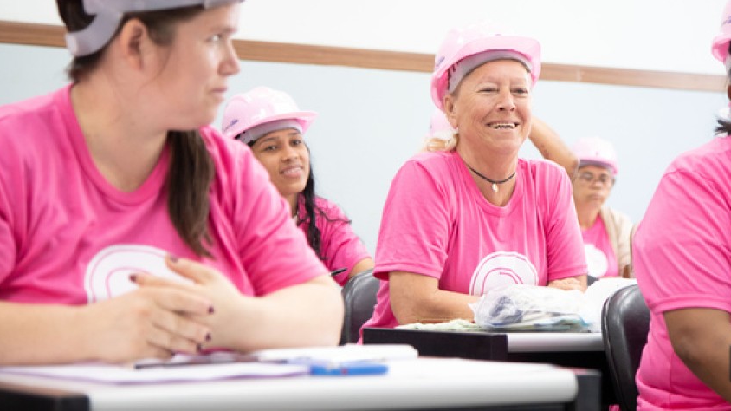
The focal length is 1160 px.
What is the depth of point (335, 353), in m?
1.593
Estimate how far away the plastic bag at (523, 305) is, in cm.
278.7
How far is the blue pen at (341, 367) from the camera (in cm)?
141.1
